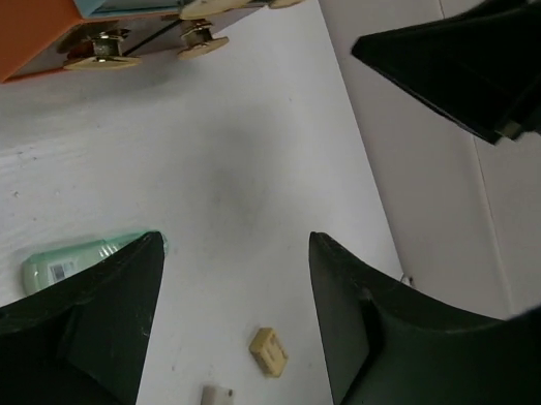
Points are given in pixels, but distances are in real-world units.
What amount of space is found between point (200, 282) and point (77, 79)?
0.493 feet

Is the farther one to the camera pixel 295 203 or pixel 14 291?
pixel 295 203

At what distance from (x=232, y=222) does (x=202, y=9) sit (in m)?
0.185

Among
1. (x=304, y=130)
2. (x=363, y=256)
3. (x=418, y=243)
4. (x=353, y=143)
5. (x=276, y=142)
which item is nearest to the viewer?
(x=276, y=142)

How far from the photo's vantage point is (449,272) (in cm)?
62.4

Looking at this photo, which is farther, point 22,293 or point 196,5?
point 22,293

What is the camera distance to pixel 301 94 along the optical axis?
0.458m

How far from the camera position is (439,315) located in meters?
0.072

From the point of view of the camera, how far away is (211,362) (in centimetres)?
27.3

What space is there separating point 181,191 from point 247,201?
0.247ft

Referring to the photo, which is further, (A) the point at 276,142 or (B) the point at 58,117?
(A) the point at 276,142

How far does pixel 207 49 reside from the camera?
0.259 metres

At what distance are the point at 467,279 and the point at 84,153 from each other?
0.578 meters

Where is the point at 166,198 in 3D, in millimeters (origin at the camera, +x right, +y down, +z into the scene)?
(-69, -2, 264)

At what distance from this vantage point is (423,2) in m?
0.515

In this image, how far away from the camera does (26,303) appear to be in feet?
0.266

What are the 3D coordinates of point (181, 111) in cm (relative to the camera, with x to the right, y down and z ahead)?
(-6.5, -6.6, 29.0)

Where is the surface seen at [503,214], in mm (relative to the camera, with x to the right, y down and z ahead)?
(314, 16, 561)

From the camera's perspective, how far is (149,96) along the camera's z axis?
26.6cm

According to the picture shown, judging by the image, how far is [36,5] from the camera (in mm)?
150

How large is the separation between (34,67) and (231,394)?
0.227 meters

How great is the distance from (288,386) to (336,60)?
16.81 inches

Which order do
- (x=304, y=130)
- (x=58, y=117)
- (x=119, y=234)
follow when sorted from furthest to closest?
1. (x=304, y=130)
2. (x=119, y=234)
3. (x=58, y=117)
